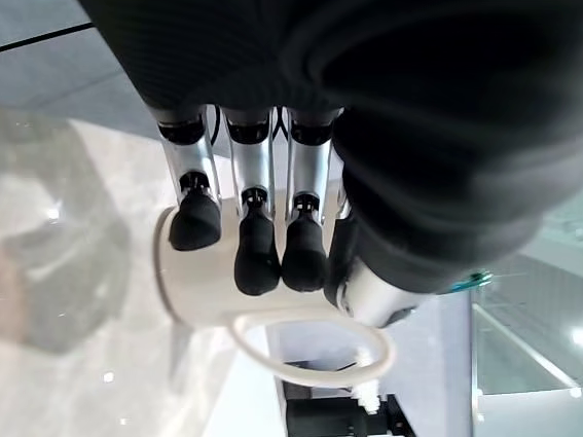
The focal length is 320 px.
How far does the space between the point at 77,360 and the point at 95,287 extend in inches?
1.05

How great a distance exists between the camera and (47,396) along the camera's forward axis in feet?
0.302

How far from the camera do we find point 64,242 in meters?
0.109

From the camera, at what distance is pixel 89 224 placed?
0.406 ft

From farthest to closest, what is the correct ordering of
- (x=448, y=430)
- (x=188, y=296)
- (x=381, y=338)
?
(x=448, y=430) > (x=381, y=338) > (x=188, y=296)

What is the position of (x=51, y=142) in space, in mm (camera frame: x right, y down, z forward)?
(-87, -27, 116)

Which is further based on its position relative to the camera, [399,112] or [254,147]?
[254,147]

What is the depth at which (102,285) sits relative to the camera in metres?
0.123

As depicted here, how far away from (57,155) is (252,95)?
9.1 cm

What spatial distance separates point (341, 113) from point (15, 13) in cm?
54.5

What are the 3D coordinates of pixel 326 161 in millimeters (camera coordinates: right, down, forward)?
(14, -23, 133)

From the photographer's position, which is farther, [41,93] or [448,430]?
[448,430]

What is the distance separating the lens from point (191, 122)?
4.49 inches

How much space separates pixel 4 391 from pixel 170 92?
91 mm

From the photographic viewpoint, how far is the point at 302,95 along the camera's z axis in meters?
0.068

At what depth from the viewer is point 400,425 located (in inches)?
17.13

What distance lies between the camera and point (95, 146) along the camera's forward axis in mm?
134
